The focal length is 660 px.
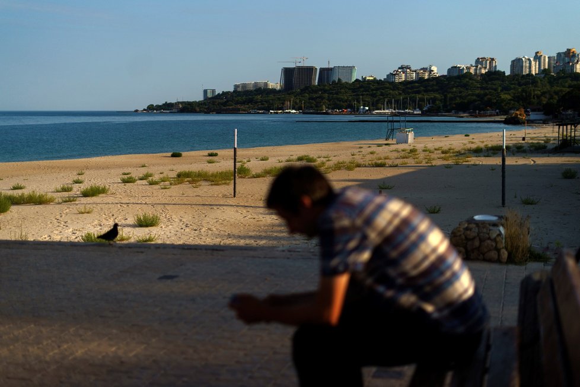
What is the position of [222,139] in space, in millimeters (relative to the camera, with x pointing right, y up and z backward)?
(-7383, 5836, -71875)

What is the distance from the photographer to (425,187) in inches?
687

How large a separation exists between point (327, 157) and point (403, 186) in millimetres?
15755

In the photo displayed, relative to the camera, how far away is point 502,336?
3445mm

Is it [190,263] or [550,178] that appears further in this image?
[550,178]

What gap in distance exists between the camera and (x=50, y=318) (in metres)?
5.60

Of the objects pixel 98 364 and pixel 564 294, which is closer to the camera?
pixel 564 294

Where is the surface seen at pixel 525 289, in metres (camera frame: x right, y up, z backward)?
(1.36, -0.55, -3.81)

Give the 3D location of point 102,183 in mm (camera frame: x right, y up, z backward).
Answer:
(-6012, 332, -21172)

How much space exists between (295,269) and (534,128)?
2906 inches

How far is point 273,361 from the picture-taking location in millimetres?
4492

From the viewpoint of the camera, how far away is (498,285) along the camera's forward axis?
632 centimetres

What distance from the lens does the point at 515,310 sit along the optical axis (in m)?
5.42

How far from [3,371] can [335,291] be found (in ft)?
9.96

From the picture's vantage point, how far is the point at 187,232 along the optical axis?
11.2 meters

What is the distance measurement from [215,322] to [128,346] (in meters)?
0.77

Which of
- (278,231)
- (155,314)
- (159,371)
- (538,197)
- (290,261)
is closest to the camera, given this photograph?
(159,371)

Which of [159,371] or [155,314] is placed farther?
[155,314]

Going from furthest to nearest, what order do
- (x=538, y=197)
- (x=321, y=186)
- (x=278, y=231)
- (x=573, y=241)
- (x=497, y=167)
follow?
(x=497, y=167) → (x=538, y=197) → (x=278, y=231) → (x=573, y=241) → (x=321, y=186)

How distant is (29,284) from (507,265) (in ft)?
16.7

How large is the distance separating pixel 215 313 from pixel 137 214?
329 inches

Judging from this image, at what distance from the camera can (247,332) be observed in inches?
202

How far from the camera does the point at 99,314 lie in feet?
18.5
